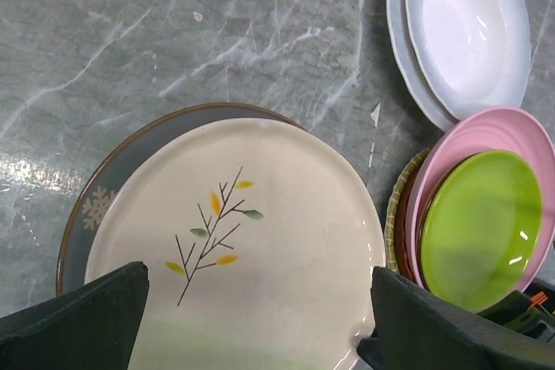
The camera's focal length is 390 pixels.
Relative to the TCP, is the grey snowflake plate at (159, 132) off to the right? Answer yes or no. no
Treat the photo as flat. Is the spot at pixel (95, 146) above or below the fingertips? above
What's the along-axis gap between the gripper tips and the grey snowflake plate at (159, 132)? 3.8in
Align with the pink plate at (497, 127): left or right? right
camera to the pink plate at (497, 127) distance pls 13.8in
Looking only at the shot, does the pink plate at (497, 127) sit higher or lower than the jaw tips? higher
